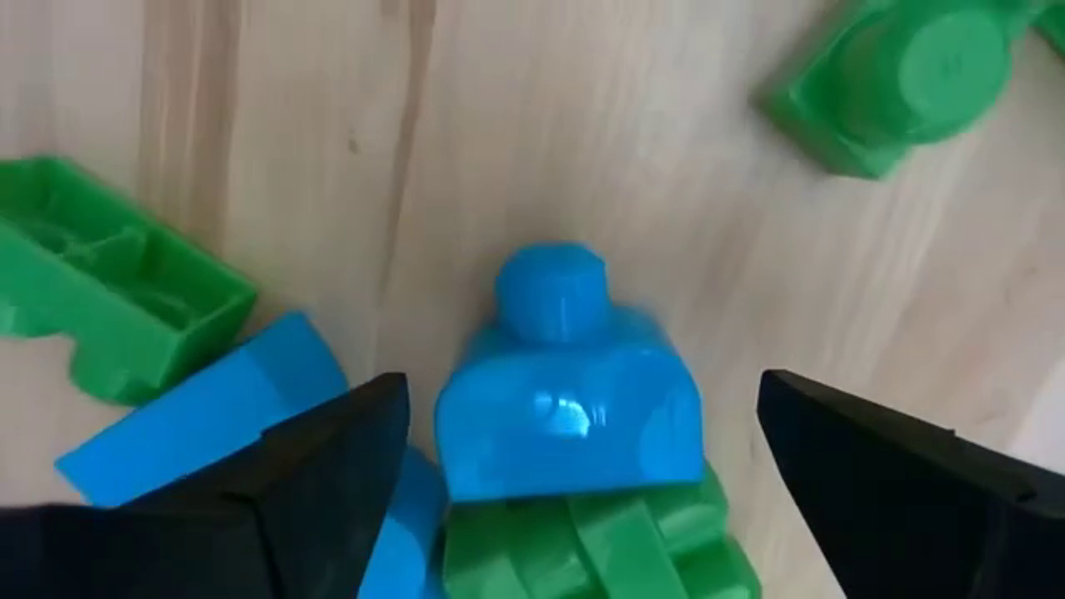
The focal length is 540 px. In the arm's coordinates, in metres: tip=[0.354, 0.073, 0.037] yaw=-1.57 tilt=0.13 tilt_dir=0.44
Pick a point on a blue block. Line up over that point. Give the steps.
Blue block: pixel (566, 391)
Spot straight below the gripper: (589, 392)
Offset right in the picture ≈ -0.005 m
Offset up in the picture ≈ 0.001 m
Picture right, in the arm's axes = (cos(yaw), sin(yaw)) = (cos(-1.57), sin(-1.57)) = (0.001, -1.000)
Picture up, in the arm's axes = (-sin(yaw), cos(yaw)) = (1.000, 0.001)
Move = offset right * picture right + offset up * picture up = -0.005 * (0.001, -1.000) + 0.001 * (1.000, 0.001) = (0.001, 0.005) m
Target = tip + move = (0.354, 0.073) + (0.001, 0.005) = (0.355, 0.078) m
Length of the move = sqrt(0.001^2 + 0.005^2) = 0.005 m
Lined up before the move (within 0.02 m)? 0.005 < 0.02, so yes
